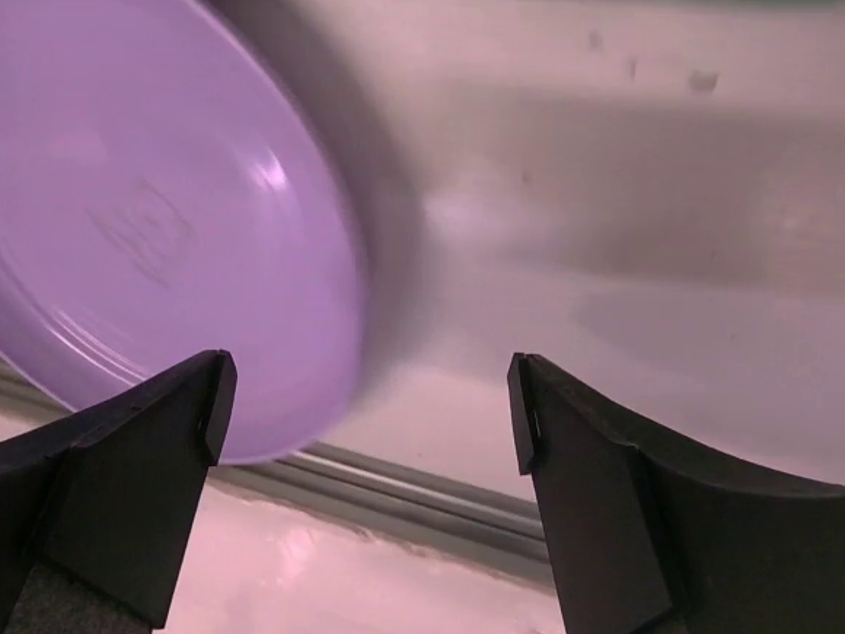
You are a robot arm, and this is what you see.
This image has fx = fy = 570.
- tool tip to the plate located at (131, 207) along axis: 3.0 inches.
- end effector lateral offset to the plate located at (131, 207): Left by 3.5 inches.
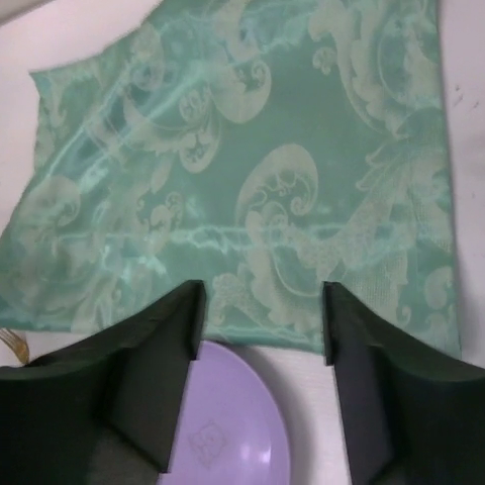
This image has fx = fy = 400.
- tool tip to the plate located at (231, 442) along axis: 0.5 inches.
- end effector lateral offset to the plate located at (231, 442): Left by 1.5 inches.
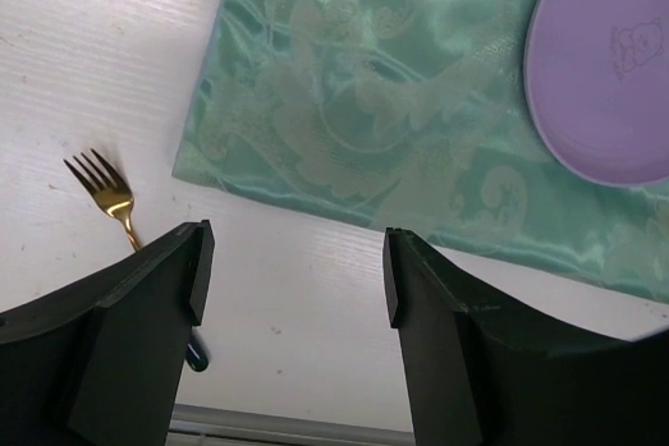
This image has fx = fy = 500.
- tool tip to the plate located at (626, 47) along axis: 8.3 inches.
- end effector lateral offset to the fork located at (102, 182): Left by 5.2 inches.
